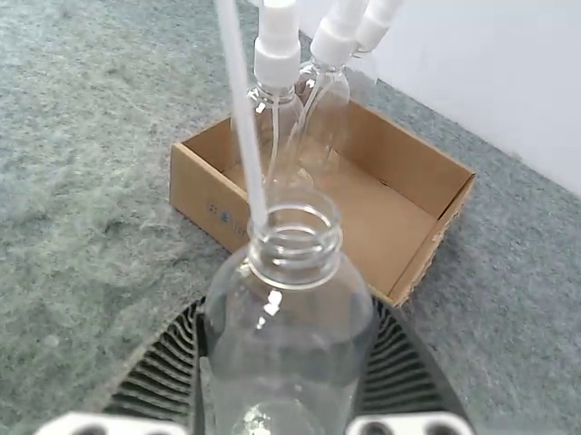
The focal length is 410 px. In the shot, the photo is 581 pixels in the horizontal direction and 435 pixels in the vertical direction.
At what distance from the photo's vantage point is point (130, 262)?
0.25 m

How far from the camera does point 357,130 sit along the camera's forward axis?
33.2 centimetres

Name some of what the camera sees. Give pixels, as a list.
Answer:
- clear bottle (286, 354)

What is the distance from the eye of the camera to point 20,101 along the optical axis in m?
0.33

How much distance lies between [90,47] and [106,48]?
0.048 ft

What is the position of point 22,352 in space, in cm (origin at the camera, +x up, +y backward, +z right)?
(-6.8, -20.5, -13.2)

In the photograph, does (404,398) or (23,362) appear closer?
(404,398)

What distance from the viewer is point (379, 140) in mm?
325

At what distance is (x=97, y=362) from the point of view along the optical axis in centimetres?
20.6

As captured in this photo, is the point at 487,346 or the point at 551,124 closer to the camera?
the point at 487,346

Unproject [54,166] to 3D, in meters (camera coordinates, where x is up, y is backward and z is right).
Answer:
(0.035, -0.290, -0.163)

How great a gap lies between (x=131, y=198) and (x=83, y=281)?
6.8 cm

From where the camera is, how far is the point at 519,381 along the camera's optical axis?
0.24 m

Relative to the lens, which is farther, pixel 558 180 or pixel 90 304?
pixel 558 180

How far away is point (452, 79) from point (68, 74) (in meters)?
0.35

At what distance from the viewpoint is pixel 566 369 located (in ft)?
0.84

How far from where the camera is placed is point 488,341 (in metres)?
0.26

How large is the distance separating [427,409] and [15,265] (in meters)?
0.24
